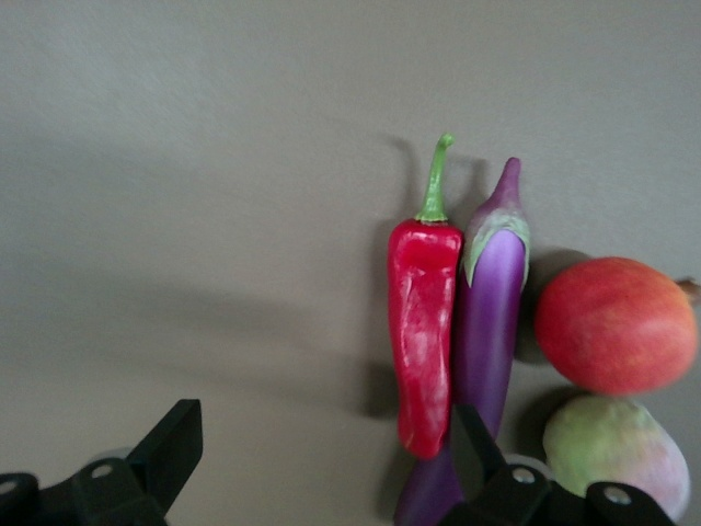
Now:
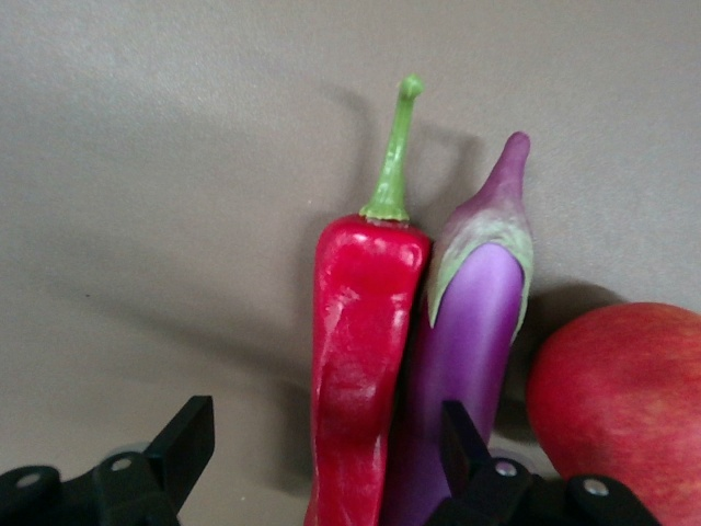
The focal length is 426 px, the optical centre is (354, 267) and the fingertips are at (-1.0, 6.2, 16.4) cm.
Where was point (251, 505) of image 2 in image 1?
[351, 429]
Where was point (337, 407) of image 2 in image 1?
[414, 345]
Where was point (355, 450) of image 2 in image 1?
[429, 372]
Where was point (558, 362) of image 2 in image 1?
[551, 300]
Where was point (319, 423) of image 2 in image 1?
[402, 357]
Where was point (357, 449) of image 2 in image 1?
[430, 371]
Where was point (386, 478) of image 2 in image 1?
[449, 389]
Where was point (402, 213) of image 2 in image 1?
[443, 215]
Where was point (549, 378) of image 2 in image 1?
[547, 311]
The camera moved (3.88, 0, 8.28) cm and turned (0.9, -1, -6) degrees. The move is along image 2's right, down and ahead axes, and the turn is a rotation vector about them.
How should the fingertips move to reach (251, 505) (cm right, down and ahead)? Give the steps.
Same point in image 1: (351, 429)
Lens distortion: small
Without the rotation = (351, 429) rotated by (-0.9, 1, 6) degrees = (341, 436)
Disparity in x = 341 - 251 = 90 px
Pixels from centre = 341 - 354 = -13 px
Depth = (focal length * move right - pixels from centre * move ahead) / disparity = (426 * 3.88 - (-13) * 8.28) / 90 = (1652.88 - (-107.64)) / 90 = 1760.52 / 90 = 19.6 cm
Right of the camera: about -4.8 cm
Down from the camera: about 11.1 cm
From the fingertips = (right, down, depth) - fingertips = (-4.8, 11.1, 19.6) - (-1.0, 6.2, 16.4) = (-3.8, 4.9, 3.2) cm
Between the fingers? no
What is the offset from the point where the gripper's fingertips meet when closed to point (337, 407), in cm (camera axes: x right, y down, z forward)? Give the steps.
Same point in image 1: (414, 345)
Lens distortion: small
Without the rotation = (414, 345) rotated by (-0.9, 1, 6) degrees = (413, 358)
Disparity in x = 413 - 337 = 76 px
Pixels from centre = 413 - 354 = 59 px
Depth = (focal length * move right - pixels from centre * move ahead) / disparity = (426 * 3.88 - 59 * 8.28) / 76 = (1652.88 - 488.52) / 76 = 1164.36 / 76 = 15.3 cm
Right of the camera = (x - centre x) * depth / focal length = (337 - 354) * 15.3 / 426 = -0.6 cm
Down from the camera = (y - centre y) * depth / focal length = (407 - 267) * 15.3 / 426 = 5.0 cm
From the fingertips = (right, down, depth) - fingertips = (-0.6, 5.0, 15.3) - (-1.0, 6.2, 16.4) = (0.4, -1.2, -1.1) cm
Between the fingers? maybe
